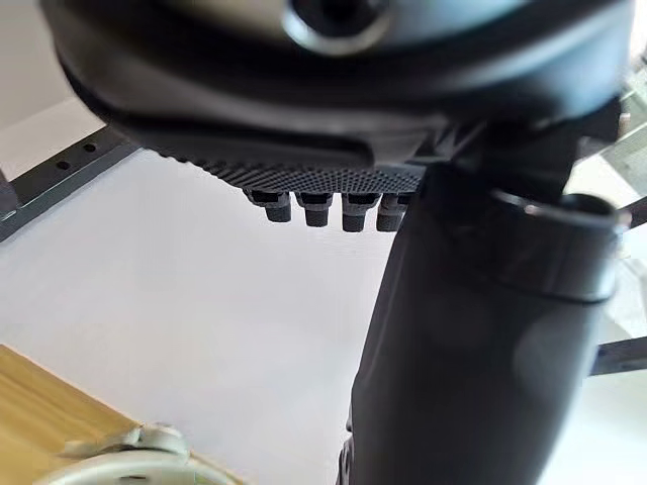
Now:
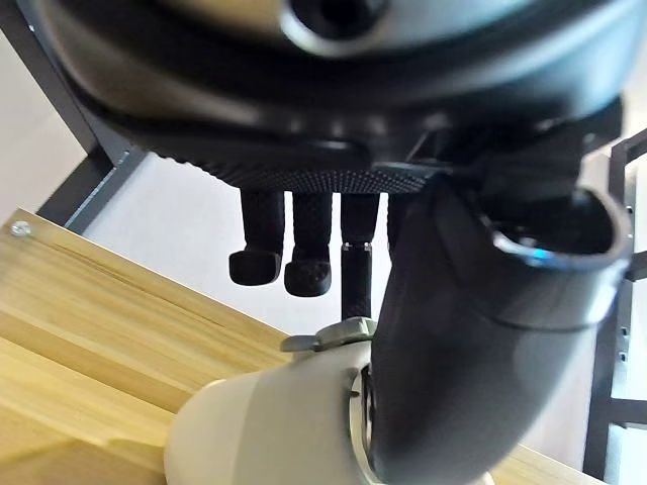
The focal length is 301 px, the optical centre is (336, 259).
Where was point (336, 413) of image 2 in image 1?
out of view
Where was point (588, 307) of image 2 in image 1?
on the gripper
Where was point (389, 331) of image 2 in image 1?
on the gripper
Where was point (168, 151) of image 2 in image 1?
on the gripper
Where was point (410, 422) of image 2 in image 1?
on the gripper
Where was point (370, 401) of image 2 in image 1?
on the gripper
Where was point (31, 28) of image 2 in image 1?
out of view
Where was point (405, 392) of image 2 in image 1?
on the gripper
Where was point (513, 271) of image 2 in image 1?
on the gripper
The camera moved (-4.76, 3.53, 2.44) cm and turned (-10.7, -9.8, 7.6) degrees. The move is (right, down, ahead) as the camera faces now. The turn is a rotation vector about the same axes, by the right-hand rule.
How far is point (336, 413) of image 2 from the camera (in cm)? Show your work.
Match in image 1: out of view, so can't triangulate
Depth ≈ 8.8 cm
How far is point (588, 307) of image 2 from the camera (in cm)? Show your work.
Match in image 1: it moves with the camera, so can't triangulate
Depth ≈ 4.9 cm
